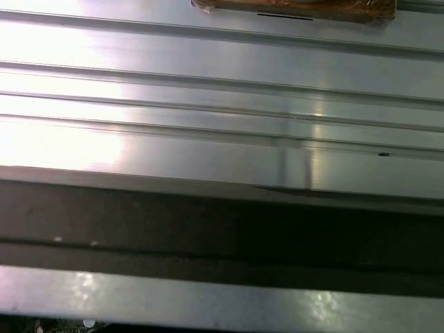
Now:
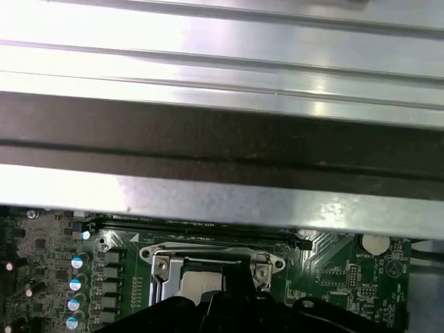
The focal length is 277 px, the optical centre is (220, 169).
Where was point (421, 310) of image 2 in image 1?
out of view
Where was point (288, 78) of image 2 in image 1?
[303, 101]
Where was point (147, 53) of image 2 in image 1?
[158, 76]
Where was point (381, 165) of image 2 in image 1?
on the gripper
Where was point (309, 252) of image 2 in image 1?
hidden
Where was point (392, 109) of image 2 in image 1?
[408, 131]
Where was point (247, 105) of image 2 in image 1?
[260, 129]
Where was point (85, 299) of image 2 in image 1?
out of view
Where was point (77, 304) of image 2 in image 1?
out of view
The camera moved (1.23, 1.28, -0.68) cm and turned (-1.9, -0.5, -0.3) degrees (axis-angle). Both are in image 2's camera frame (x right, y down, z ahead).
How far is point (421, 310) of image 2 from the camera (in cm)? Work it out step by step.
Same point in image 1: out of view, so can't triangulate
Estimated depth ≈ 21.2 cm
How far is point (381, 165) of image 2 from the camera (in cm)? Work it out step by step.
Same point in image 1: it moves with the camera, so can't triangulate
Estimated depth ≈ 4.5 cm
